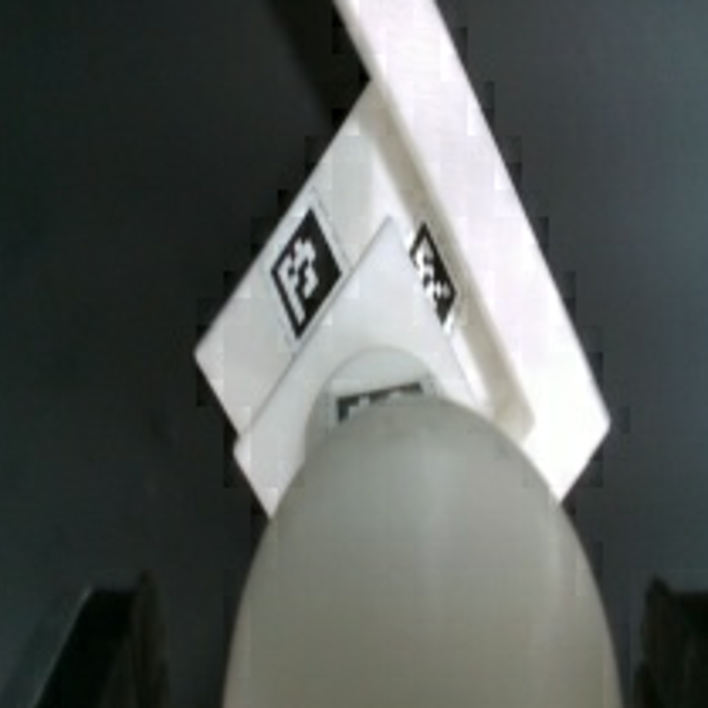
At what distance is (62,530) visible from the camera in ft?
0.686

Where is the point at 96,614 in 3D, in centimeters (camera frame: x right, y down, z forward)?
(-3.6, 2.1, 7.6)

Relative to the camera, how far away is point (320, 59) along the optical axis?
193 mm

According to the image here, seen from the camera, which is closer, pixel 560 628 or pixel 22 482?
pixel 560 628

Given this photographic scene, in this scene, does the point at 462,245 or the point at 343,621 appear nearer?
the point at 343,621

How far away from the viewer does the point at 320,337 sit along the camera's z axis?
5.69 inches

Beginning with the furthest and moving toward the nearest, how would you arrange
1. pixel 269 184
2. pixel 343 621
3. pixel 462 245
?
pixel 269 184
pixel 462 245
pixel 343 621

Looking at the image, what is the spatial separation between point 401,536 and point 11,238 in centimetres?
17.3

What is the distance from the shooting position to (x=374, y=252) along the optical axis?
0.469 feet

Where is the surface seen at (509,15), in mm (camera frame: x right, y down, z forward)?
(58, -71, 197)

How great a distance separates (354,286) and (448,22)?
0.085 meters

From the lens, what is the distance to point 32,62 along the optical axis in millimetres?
186

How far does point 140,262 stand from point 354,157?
0.267 ft

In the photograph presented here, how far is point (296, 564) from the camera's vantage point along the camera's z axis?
0.088 meters

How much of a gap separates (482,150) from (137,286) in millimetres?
127

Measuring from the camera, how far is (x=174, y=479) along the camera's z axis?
210mm

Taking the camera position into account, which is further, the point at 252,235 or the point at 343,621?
the point at 252,235

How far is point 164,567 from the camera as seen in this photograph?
0.215 meters

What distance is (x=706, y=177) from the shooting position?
212mm

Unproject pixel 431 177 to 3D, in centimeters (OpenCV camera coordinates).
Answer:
(2.5, -3.2, 17.3)

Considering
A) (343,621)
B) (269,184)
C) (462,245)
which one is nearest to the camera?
(343,621)

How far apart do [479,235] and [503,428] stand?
4.7 cm

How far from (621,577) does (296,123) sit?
6.92 inches
